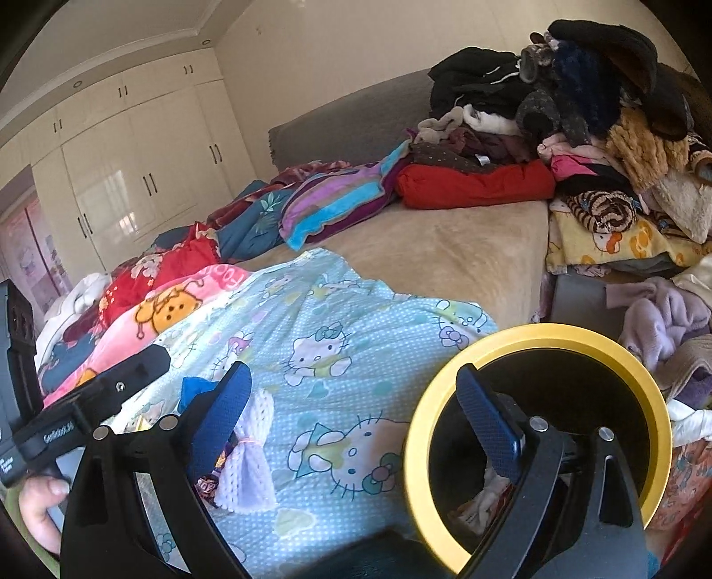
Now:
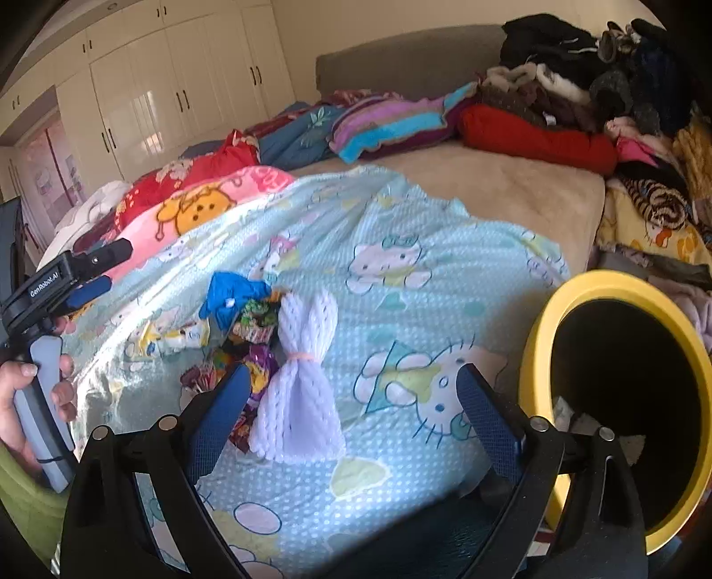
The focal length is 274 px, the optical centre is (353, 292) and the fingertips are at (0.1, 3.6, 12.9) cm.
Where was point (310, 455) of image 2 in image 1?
[258, 509]
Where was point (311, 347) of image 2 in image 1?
[252, 433]
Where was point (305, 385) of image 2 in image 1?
[249, 461]
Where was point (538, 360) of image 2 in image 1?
[413, 434]
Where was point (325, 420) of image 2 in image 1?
[262, 485]
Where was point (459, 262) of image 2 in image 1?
[374, 347]
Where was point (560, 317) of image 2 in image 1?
[446, 392]
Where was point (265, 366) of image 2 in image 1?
[223, 450]
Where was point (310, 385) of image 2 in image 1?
[252, 461]
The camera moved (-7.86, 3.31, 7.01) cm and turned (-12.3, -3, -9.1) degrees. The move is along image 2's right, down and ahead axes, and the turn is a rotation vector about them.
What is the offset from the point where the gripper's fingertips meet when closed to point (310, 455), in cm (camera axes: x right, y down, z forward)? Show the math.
In image 1: (258, 509)
Lens distortion: too large to triangulate
Depth by eye ≈ 14.6 cm
Right of the camera ≈ -2.7 cm
Down from the camera ≈ 10.1 cm
From the fingertips = (right, down, depth) - fingertips = (-2.7, 10.1, 14.6) - (0.1, 3.6, 12.9) = (-2.8, 6.5, 1.7) cm
Would the fingertips close on that exact spot? no
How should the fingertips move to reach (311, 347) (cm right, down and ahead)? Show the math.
In image 1: (252, 433)
Lens distortion: too large to triangulate
Depth by eye ≈ 21.1 cm
Right of the camera ≈ -3.4 cm
Down from the camera ≈ 4.3 cm
From the fingertips = (right, down, depth) - fingertips = (-3.4, 4.3, 21.1) - (0.1, 3.6, 12.9) = (-3.5, 0.7, 8.2) cm
Would the fingertips close on that exact spot? no
